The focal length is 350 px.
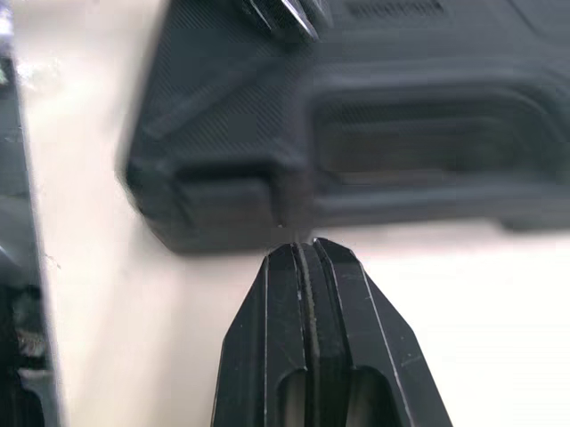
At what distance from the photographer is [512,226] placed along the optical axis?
0.14 metres

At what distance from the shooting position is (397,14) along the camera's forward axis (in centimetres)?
13.9

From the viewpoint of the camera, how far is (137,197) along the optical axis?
11.8 cm

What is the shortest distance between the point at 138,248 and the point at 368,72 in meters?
0.12

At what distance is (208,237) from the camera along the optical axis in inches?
5.30

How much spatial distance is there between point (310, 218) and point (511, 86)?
0.08m

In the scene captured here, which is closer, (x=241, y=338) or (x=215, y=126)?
(x=241, y=338)

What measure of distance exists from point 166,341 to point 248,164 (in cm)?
7.2

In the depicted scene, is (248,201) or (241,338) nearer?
(241,338)

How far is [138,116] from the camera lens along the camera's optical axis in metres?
0.12

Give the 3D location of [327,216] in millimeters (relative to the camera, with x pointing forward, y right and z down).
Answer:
(132, 15, 1)

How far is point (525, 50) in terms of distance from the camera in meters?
0.13

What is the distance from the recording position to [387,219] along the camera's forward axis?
0.451 feet

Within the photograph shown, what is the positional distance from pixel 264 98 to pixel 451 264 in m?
0.09

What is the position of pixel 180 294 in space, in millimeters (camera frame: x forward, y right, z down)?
(136, -41, 32)

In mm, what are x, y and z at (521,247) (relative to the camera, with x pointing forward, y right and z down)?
(136, 92, 14)

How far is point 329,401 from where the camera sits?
0.06 m

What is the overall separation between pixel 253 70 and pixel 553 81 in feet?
0.34

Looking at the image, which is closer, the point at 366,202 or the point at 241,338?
the point at 241,338

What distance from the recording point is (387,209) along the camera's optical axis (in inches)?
5.32

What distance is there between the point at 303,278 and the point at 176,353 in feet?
0.26
